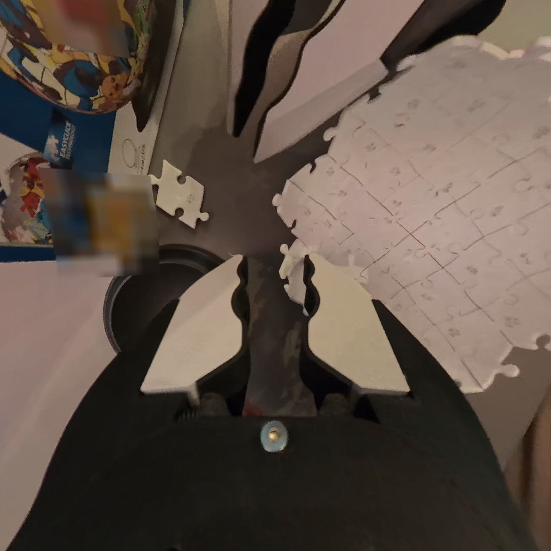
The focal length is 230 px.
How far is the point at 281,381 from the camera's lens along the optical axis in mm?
164

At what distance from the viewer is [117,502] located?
1.59 inches

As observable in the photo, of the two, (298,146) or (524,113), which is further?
(298,146)

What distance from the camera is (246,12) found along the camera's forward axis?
0.08m

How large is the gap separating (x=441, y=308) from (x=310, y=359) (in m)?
0.09

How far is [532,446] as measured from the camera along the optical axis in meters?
0.21

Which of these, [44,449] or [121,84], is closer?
[121,84]

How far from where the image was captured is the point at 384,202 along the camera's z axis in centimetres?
12.0

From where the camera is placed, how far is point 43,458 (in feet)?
0.50

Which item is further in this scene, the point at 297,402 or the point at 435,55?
the point at 297,402

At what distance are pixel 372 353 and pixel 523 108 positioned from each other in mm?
97

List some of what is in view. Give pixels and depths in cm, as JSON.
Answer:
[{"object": "half-built puzzle ball", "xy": [432, 223], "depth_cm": 11.3}, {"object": "table", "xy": [238, 208], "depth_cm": 15.0}]

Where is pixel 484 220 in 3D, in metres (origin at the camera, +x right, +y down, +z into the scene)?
(0.090, -0.023, 0.099)

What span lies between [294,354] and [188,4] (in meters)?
0.23

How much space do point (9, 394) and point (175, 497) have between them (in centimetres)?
18.7

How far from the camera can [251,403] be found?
0.534ft

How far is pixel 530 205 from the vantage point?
0.09 meters

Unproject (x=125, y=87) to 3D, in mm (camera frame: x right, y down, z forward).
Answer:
(-68, -84, 104)
